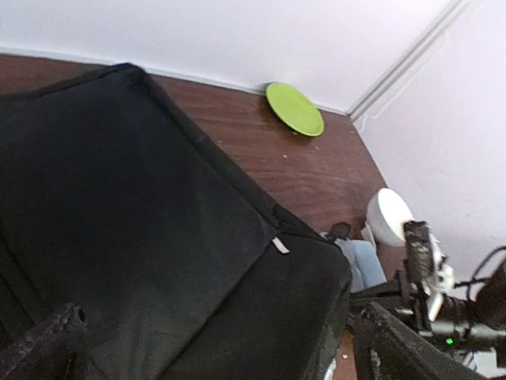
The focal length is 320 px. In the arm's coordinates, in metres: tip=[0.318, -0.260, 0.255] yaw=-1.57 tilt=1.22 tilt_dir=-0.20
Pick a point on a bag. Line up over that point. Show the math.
Bag: pixel (76, 191)
Where the gripper would land: (115, 363)
Gap right in the image ~ -0.064 m
Gap up in the image ~ 0.152 m
Image right, in the arm's axes = (cos(yaw), sin(yaw)) = (cos(-1.57), sin(-1.57)) = (0.001, -1.000)
Image up, in the arm's axes = (-sin(yaw), cos(yaw)) = (1.000, 0.001)
Move = gap right * image right + gap up * image up = -0.064 * (0.001, -1.000) + 0.152 * (1.000, 0.001) = (0.152, 0.064) m
Goal = tip + move = (0.318, -0.260) + (0.152, 0.064) = (0.470, -0.196) m
Distance to move = sqrt(0.152**2 + 0.064**2) = 0.165 m
Already lined up (within 0.02 m)? 0.165 >= 0.02, so no
